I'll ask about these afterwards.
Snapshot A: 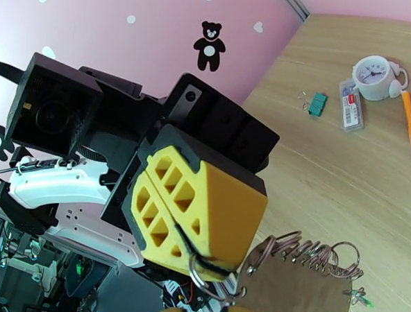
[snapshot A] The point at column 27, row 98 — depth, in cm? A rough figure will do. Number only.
11
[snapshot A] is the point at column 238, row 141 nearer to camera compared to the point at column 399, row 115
yep
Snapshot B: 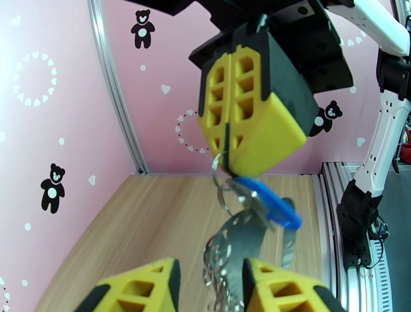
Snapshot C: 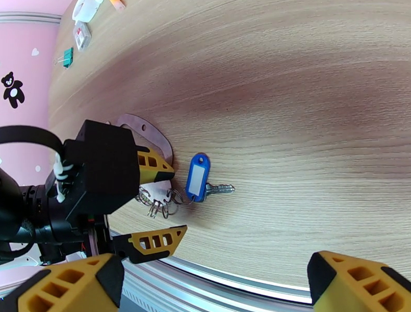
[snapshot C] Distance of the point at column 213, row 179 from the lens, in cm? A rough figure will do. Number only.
21
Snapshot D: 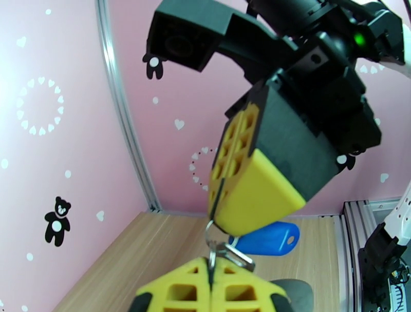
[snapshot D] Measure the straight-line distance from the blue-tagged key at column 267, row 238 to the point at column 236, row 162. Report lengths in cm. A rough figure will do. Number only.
5
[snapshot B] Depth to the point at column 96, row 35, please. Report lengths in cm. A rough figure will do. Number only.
62
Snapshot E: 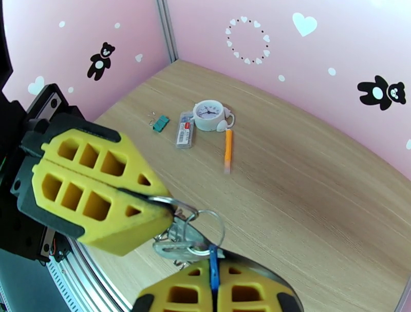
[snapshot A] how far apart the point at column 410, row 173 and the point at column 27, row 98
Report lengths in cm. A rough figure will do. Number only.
48
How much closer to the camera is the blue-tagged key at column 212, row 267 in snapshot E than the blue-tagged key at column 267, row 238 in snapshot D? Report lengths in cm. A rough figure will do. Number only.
3
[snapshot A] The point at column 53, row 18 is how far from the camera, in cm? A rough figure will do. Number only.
61
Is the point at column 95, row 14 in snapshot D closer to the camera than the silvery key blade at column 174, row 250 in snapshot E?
nope
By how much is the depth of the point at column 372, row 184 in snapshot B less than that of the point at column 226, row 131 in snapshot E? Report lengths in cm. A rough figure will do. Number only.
26
